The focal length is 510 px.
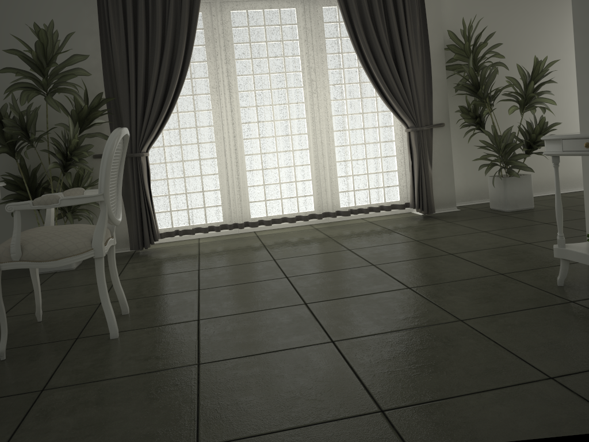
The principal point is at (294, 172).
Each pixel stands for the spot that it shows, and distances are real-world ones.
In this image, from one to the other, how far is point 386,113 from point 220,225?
2078 mm

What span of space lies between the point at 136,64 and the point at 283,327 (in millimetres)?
3253

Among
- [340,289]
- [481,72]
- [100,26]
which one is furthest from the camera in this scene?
[481,72]

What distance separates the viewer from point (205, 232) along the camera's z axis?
5.02m

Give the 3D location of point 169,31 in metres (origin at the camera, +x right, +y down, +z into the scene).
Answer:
(-1.17, -1.32, 4.74)

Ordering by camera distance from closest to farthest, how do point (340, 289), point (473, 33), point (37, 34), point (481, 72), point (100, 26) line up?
1. point (340, 289)
2. point (37, 34)
3. point (100, 26)
4. point (481, 72)
5. point (473, 33)

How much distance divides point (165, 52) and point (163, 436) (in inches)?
149

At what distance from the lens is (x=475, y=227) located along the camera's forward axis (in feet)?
15.0

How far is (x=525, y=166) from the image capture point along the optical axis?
500 cm

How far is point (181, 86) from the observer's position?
4.79m

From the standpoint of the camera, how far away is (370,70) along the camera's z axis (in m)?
5.17

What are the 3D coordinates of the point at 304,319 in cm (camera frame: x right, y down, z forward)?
(5, 74, 257)

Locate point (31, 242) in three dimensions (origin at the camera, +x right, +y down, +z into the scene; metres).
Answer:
(-1.26, 0.33, 2.43)

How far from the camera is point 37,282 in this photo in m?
2.91

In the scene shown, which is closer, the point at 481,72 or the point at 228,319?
the point at 228,319

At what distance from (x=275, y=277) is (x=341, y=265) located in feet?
1.63

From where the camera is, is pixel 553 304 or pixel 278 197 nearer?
pixel 553 304

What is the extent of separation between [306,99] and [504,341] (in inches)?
140

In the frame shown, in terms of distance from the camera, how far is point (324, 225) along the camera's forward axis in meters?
5.45

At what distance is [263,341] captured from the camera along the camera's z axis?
91.4 inches

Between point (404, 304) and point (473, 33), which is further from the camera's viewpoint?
point (473, 33)

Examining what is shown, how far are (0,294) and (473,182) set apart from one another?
16.5 feet

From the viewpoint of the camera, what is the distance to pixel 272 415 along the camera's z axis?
1.67m
